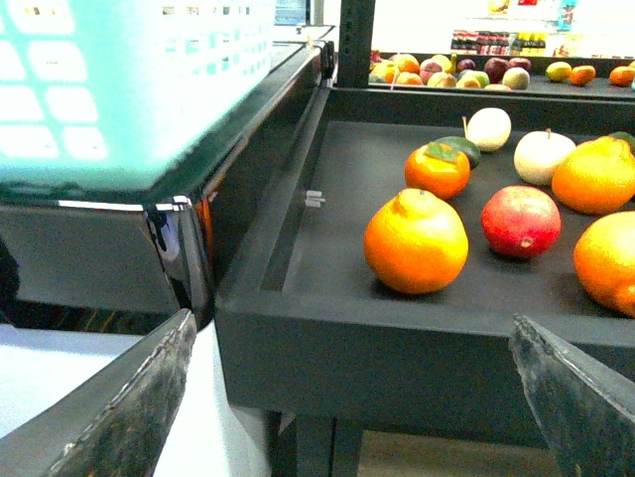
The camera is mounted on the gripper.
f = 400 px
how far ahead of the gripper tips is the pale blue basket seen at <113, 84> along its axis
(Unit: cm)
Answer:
9.3 cm
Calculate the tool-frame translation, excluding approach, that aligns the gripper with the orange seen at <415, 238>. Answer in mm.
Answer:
right: 72 mm, down: 91 mm
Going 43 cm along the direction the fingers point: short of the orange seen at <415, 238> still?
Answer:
no
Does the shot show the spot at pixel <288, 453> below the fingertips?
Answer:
yes
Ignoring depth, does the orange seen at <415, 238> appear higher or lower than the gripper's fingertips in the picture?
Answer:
higher
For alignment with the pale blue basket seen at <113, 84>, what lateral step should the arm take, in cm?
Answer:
left: 9.1 cm
